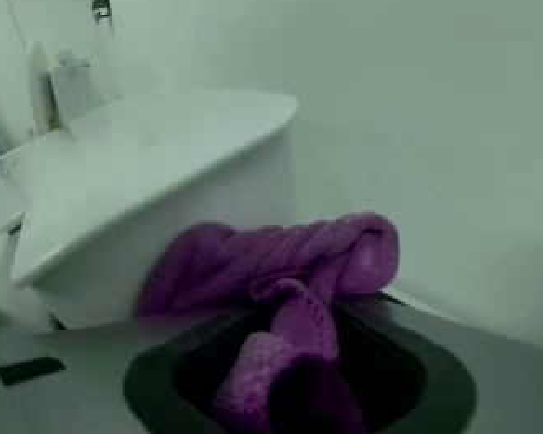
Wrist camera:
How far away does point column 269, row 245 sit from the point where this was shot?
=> 11cm.
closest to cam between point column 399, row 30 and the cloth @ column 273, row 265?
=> The cloth @ column 273, row 265.
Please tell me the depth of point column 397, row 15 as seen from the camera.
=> 20cm.
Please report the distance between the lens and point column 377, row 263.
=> 11cm.
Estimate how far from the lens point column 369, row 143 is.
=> 34cm.
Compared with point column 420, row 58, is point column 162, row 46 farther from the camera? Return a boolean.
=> True
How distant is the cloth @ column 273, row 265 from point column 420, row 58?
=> 28cm.
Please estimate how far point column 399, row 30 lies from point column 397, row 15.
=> 2cm.
